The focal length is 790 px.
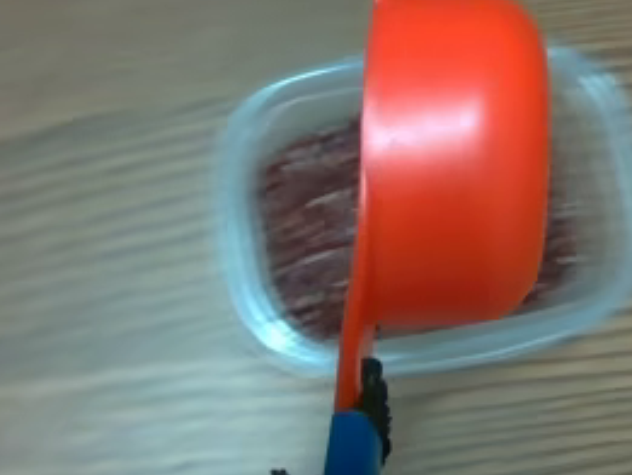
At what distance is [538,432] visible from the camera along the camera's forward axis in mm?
343

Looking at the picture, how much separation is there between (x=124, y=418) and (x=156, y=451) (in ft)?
0.066

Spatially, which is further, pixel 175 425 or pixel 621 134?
pixel 175 425

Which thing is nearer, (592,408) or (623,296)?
(623,296)

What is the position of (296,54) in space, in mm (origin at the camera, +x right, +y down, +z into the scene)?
(-8, -88, 381)

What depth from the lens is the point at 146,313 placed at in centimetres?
35.5

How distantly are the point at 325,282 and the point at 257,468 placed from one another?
0.092 meters

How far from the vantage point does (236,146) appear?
295 millimetres

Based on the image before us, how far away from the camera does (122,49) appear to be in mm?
382

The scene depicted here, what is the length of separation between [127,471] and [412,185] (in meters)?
0.269

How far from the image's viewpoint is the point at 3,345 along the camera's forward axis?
35.2cm

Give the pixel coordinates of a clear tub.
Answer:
(240, 277)

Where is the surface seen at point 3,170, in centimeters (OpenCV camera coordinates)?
(-14.1, -3.0, 36.9)

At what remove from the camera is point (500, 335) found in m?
0.282

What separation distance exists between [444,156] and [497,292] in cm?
2.4

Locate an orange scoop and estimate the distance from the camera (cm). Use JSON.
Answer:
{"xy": [456, 144], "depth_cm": 11.2}

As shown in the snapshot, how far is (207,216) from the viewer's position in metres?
0.364

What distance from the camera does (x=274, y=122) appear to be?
0.306 meters

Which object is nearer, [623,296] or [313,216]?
[623,296]
